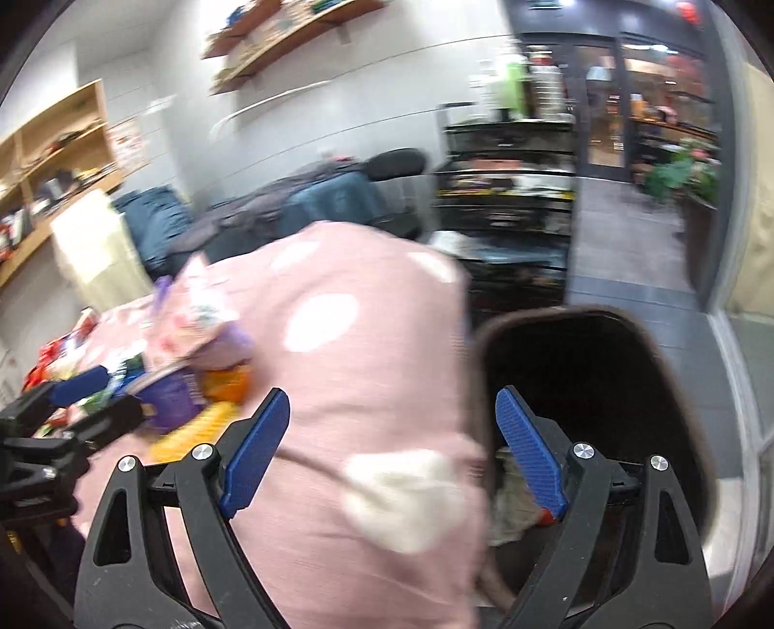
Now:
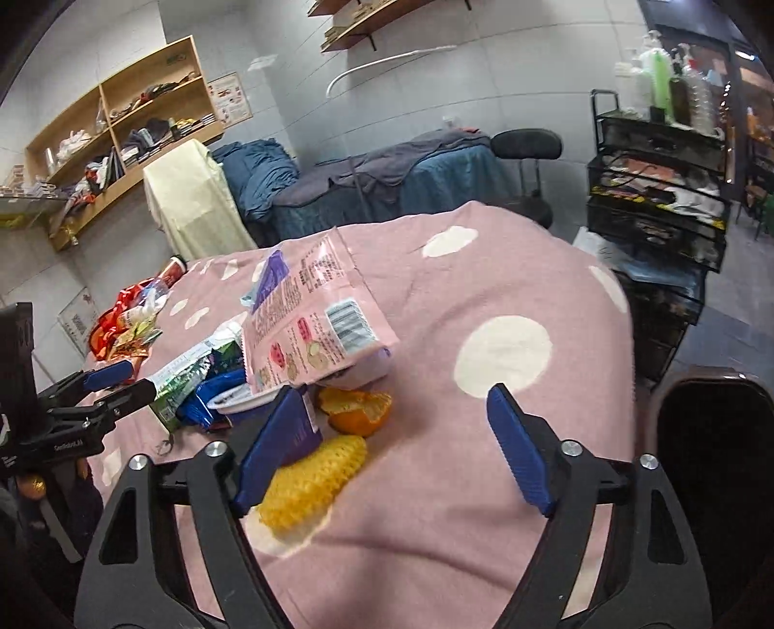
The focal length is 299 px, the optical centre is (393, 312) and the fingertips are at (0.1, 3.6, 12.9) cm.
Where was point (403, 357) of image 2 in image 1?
[255, 342]
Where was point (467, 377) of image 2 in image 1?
[293, 342]
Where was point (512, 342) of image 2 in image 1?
[327, 312]
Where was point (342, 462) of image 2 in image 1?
[214, 420]
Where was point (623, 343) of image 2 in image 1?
[437, 302]
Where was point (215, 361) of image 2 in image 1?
[129, 368]
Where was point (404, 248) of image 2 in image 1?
[263, 267]
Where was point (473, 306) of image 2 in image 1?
[301, 294]
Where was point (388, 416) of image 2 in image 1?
[247, 383]
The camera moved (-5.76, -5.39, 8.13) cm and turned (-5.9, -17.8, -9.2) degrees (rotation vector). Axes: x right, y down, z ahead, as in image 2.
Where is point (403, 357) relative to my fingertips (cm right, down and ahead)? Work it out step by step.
Same point in image 1: (255, 342)
Lens distortion: small
Without the rotation = (255, 342) rotated by (5.9, 17.8, 9.2) degrees = (356, 296)
Parallax in y = 296 − 357 = -61 px
Pixels from centre = 296 − 312 = -16 px
Depth = (focal length × move down − pixels from centre × move ahead) ÷ parallax = (299 × (-5.39) − (-16) × 8.13) ÷ (-61) = (-1611.61 − (-130.08)) ÷ (-61) = -1481.53 ÷ (-61) = 24.3 cm
Right of the camera = (x − centre x) × depth ÷ focal length = (403 − 393) × 24.3 ÷ 299 = 0.8 cm
Down from the camera = (y − centre y) × depth ÷ focal length = (357 − 312) × 24.3 ÷ 299 = 3.7 cm
Offset = (right, down, depth) − fingertips = (0.8, 3.7, 24.3) − (0.1, 3.6, 12.9) = (0.7, 0.1, 11.4) cm
Would the fingertips close on that exact spot? no
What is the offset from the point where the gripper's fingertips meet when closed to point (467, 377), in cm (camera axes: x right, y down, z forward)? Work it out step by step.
Same point in image 1: (293, 342)
Lens distortion: too large to triangulate
Depth by eye ≈ 19.7 cm
Right of the camera ≈ 5.1 cm
Down from the camera ≈ 4.4 cm
Offset = (right, down, depth) − fingertips = (5.1, 4.4, 19.7) − (0.1, 3.6, 12.9) = (5.0, 0.8, 6.8) cm
Would the fingertips close on that exact spot? no
